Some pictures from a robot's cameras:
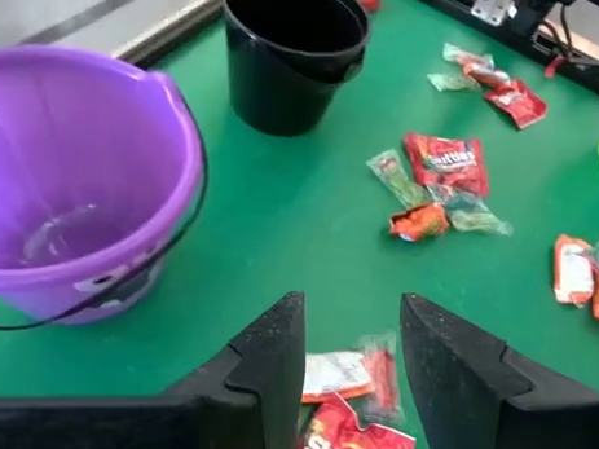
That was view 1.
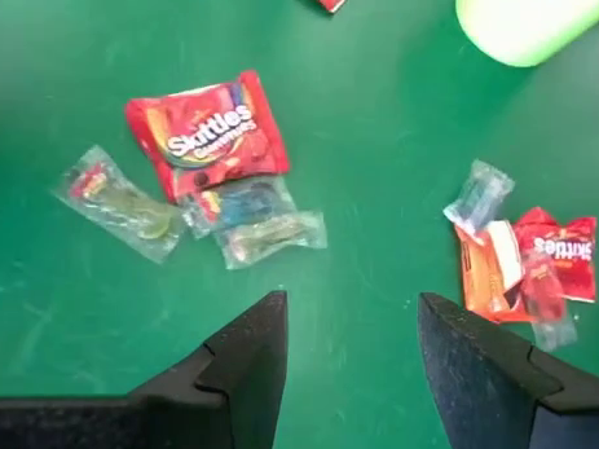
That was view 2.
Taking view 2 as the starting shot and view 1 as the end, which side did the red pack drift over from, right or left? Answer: left
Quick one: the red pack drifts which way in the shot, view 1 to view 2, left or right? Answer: left
